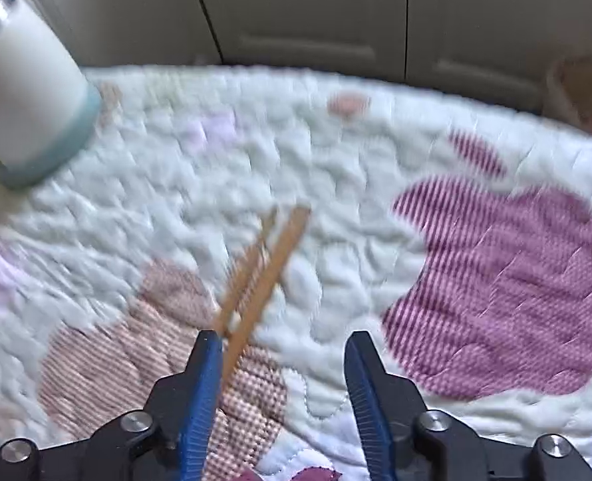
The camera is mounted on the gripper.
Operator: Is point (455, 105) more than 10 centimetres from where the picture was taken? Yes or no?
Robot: yes
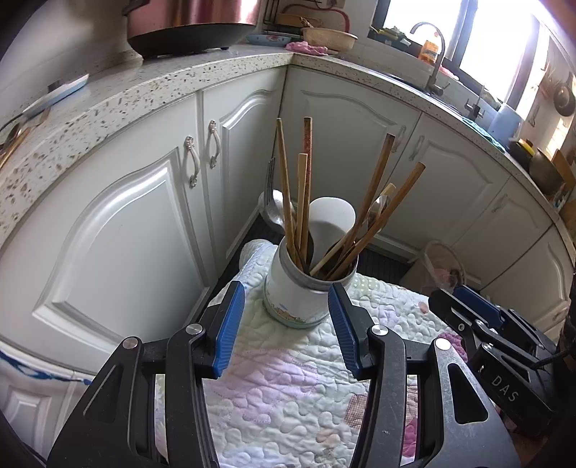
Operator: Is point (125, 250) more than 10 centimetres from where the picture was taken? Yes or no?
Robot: yes
